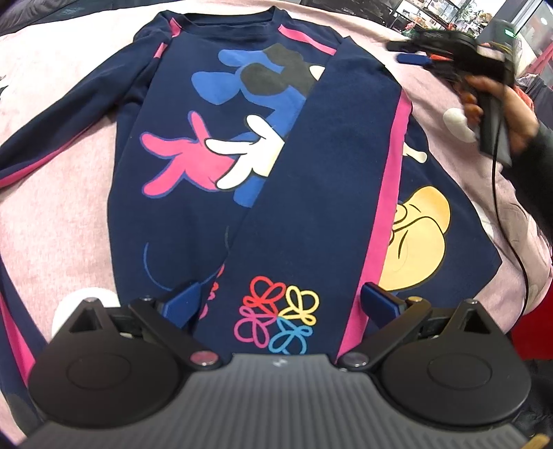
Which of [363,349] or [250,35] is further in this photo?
[250,35]

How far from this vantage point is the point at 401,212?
0.689ft

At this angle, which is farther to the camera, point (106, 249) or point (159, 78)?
point (159, 78)

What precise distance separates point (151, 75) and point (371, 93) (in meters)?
0.264

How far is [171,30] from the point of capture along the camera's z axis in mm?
259

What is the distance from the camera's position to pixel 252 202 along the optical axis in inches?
7.34

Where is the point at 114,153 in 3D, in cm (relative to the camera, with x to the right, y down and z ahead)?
(-14.1, -5.8, 17.9)

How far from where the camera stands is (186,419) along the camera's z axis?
0.127 feet

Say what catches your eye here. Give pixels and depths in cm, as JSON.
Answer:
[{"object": "pink bedcover", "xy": [69, 214], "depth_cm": 14.3}, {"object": "small navy long-sleeve shirt", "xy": [194, 214], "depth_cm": 16.5}]

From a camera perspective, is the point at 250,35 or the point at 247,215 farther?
the point at 250,35

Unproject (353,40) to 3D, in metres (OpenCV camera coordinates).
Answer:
(0.137, -0.346, 0.383)

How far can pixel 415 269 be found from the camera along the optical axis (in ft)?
0.615

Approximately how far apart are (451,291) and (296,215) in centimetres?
15.7

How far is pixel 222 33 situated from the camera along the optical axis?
0.942 ft

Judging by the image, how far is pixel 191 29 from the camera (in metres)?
0.280

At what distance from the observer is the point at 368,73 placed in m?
0.313

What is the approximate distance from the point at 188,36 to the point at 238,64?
0.330 feet

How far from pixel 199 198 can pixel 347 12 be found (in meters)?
1.177
